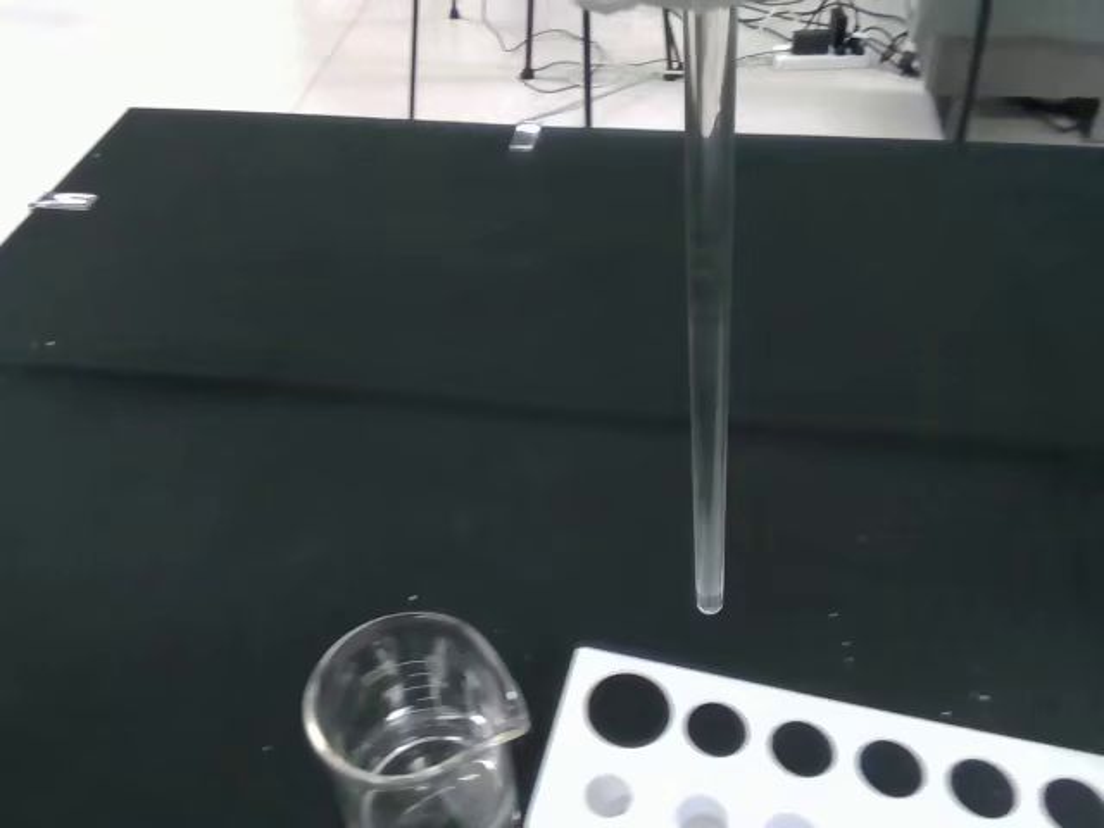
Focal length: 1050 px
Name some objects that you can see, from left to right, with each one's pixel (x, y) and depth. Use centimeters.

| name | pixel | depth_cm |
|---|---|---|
| glass beaker | [413, 718] | 42.5 |
| white power strip | [635, 742] | 37.1 |
| white power strip | [784, 61] | 247.0 |

